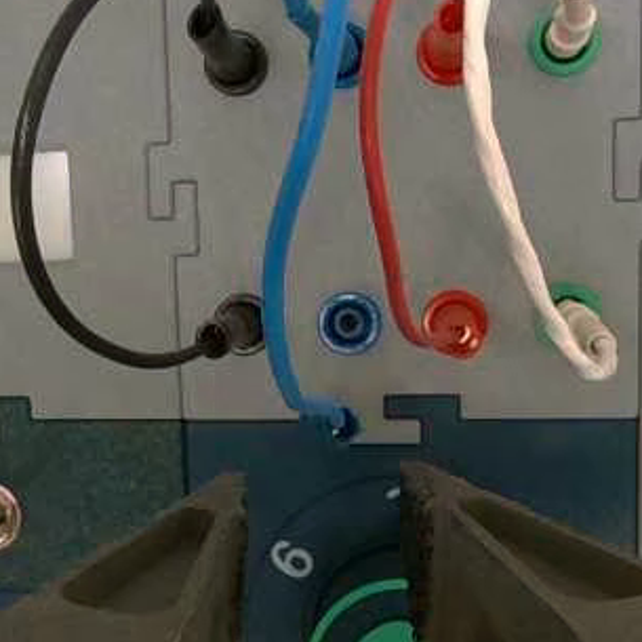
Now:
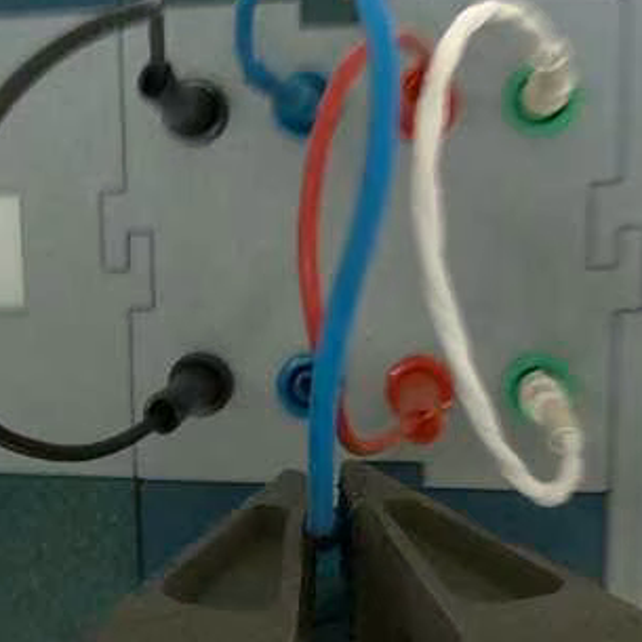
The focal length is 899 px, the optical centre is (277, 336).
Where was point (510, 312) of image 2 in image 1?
[540, 245]
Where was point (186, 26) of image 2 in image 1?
out of view
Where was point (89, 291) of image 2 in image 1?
[136, 239]
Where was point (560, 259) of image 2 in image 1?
[587, 193]
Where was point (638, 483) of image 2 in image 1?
out of view
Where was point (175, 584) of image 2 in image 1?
on the gripper
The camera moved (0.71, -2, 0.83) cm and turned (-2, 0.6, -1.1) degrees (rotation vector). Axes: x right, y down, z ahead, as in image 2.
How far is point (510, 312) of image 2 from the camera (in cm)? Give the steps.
Match in image 1: (540, 245)
Lens distortion: small
Corrected for the turn = (540, 245) rotated by (2, -0.6, 1.1) degrees = (533, 218)
Shift in y = 218 − 312 = -94 px
Pixels from centre = 218 − 336 = -118 px
Depth = (focal length × move down − pixels from centre × move ahead) ÷ shift = (899 × (-2) − (-118) × 0.83) ÷ (-94) = (-1798 − (-97.94)) ÷ (-94) = -1700.06 ÷ (-94) = 18.1 cm
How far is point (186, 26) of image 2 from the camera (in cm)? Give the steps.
Match in image 1: out of view, so can't triangulate
Depth by eye ≈ 18.2 cm
